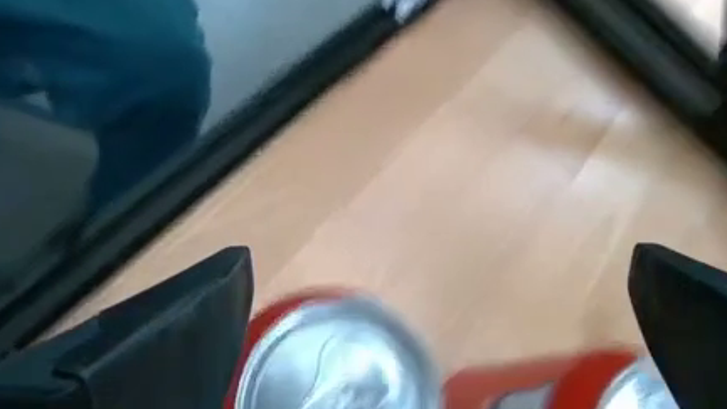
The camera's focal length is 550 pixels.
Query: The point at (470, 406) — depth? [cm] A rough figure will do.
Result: About 22 cm
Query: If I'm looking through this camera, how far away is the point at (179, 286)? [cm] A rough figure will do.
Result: About 9 cm
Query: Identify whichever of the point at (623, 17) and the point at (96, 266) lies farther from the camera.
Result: The point at (623, 17)
